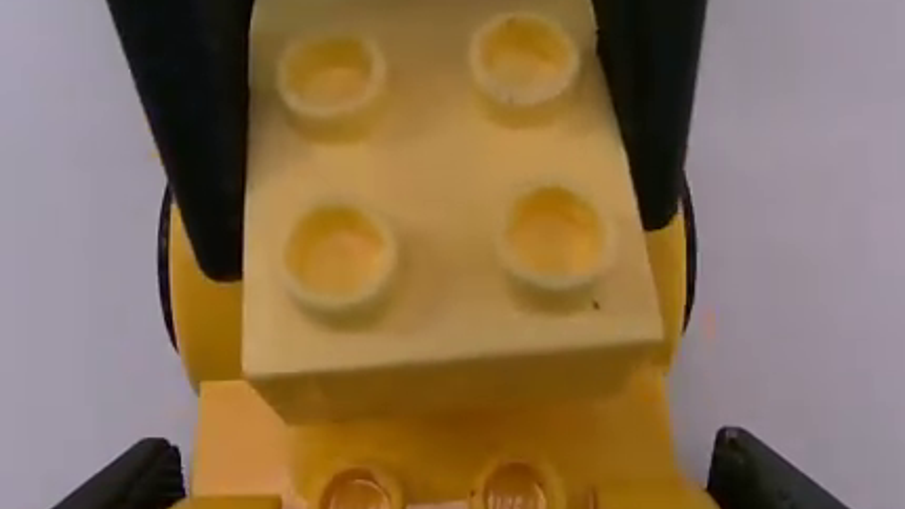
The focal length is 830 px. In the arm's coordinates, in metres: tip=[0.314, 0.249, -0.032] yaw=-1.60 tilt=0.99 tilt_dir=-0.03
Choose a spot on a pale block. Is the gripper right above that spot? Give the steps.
Pale block: at (445, 171)
Where the gripper would land: (442, 482)
Error right in the image ≈ 0.000 m
Error up in the image ≈ 0.020 m
Image right, in the arm's axes = (cos(yaw), sin(yaw)) = (cos(-1.60), sin(-1.60)) = (-0.029, -1.000)
Image up, in the arm's axes = (-sin(yaw), cos(yaw)) = (1.000, -0.029)
Move = error right × image right + error up × image up = 0.000 × (-0.029, -1.000) + 0.020 × (1.000, -0.029) = (0.020, -0.001) m
Target = tip + move = (0.314, 0.249) + (0.020, -0.001) = (0.334, 0.248) m
Length of the move = √(0.020² + (-0.001)²) = 0.02002 m
Lined up (within 0.02 m)? 0.02002 ≥ 0.02, so no
